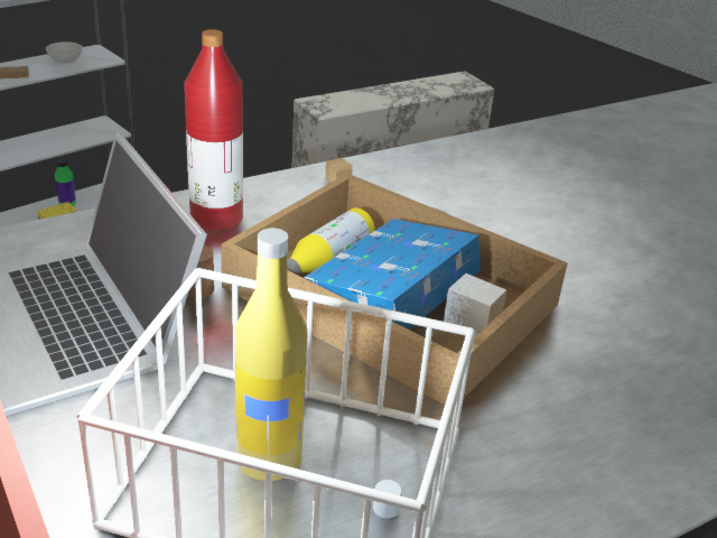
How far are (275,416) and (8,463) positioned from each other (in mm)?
286

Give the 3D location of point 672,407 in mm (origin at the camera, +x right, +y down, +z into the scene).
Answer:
(407, 179, 1164)

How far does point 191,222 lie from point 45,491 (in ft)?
1.157

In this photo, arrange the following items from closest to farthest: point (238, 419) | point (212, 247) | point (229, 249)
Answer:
1. point (238, 419)
2. point (229, 249)
3. point (212, 247)

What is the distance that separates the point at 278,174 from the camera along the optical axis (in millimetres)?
1626

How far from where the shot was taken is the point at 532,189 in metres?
1.641

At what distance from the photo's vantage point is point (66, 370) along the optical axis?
112.5 centimetres

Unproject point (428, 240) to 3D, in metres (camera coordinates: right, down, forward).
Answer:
(0.103, -0.042, 1.315)

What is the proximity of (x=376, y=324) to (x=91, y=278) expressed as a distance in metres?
0.437

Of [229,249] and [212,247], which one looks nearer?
[229,249]

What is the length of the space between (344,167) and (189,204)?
0.292 meters

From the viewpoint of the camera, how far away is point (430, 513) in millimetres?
946

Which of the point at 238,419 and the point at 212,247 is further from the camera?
the point at 212,247

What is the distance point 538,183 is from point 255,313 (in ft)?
2.946

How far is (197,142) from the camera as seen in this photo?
1.373 meters

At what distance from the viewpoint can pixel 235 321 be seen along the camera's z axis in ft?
3.598

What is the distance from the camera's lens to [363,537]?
2.726ft

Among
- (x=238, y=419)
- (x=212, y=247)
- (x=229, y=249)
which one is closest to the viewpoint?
(x=238, y=419)

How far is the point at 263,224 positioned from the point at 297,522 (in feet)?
1.654

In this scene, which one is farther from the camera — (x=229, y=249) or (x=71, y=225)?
(x=71, y=225)

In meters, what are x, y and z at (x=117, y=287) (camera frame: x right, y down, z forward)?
(-0.341, 0.026, 1.266)

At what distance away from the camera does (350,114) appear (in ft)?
8.544

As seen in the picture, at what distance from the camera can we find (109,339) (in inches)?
46.55
